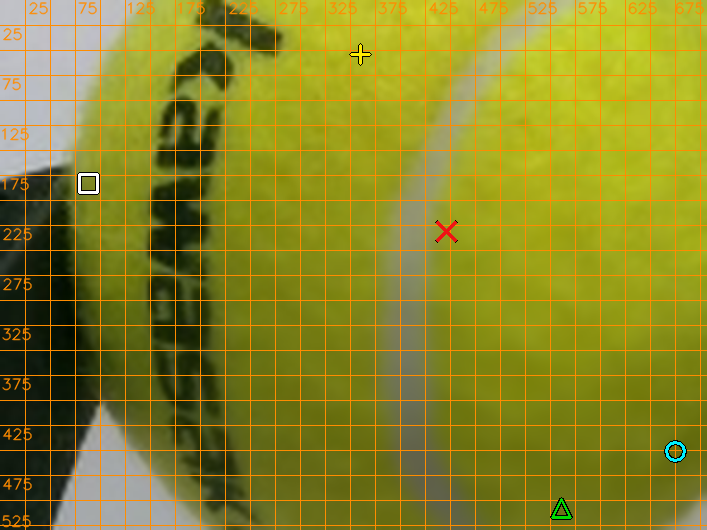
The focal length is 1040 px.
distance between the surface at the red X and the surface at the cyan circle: 0.024 meters
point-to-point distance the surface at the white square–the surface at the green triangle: 0.042 meters
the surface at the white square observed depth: 0.078 meters
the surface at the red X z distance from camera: 0.064 meters
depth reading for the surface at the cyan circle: 0.072 meters
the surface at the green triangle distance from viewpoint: 0.071 meters
